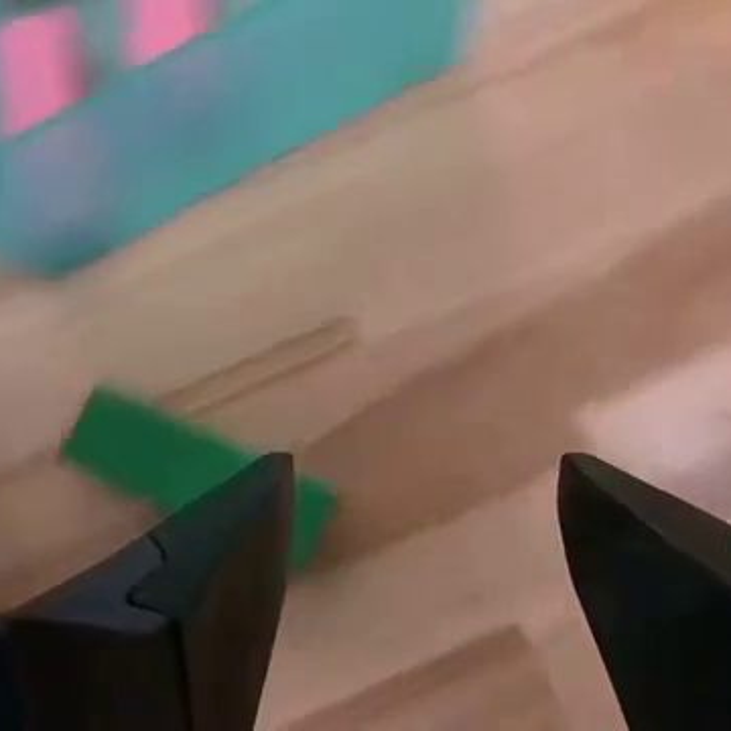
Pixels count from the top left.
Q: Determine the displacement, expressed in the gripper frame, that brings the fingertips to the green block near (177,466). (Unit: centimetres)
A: You'd move 6.9 cm to the left, 3.9 cm down and 7.9 cm forward.
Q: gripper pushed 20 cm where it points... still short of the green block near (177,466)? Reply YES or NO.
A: NO
